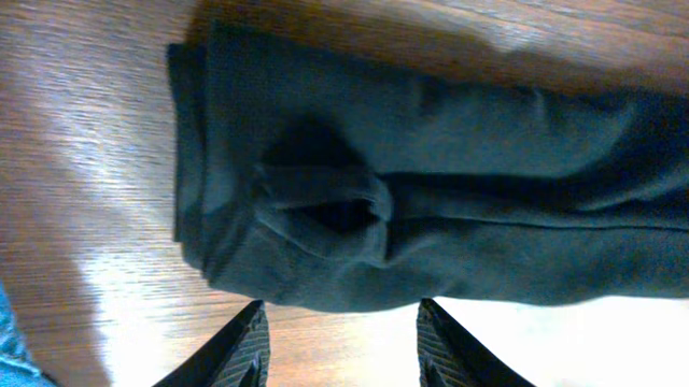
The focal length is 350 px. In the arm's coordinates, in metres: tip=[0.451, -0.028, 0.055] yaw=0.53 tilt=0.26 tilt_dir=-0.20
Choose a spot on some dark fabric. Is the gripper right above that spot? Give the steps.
Dark fabric: pixel (389, 186)
Spot straight below the gripper: (328, 257)
Error right in the picture ≈ 0.024 m
Error up in the picture ≈ 0.014 m
Picture right, in the arm's axes = (cos(yaw), sin(yaw)) = (cos(0.53), sin(0.53)) = (0.863, 0.506)
Picture up, in the arm's axes = (-sin(yaw), cos(yaw)) = (-0.506, 0.863)
Move = error right · picture right + error up · picture up = 0.024 · (0.863, 0.506) + 0.014 · (-0.506, 0.863) = (0.014, 0.024) m
Target = tip + move = (0.451, -0.028) + (0.014, 0.024) = (0.465, -0.004) m
Length of the move = √(0.014² + 0.024²) = 0.028 m
Lined up (within 0.02 m)? 0.028 ≥ 0.02, so no
